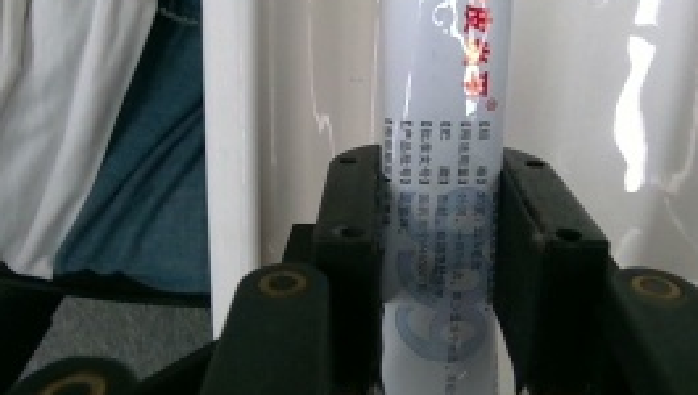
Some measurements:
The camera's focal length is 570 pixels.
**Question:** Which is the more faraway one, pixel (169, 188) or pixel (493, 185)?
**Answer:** pixel (169, 188)

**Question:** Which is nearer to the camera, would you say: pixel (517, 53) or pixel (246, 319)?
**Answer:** pixel (246, 319)

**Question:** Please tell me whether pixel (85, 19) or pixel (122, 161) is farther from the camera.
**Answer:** pixel (122, 161)

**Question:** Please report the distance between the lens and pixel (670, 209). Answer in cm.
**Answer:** 21.4 centimeters

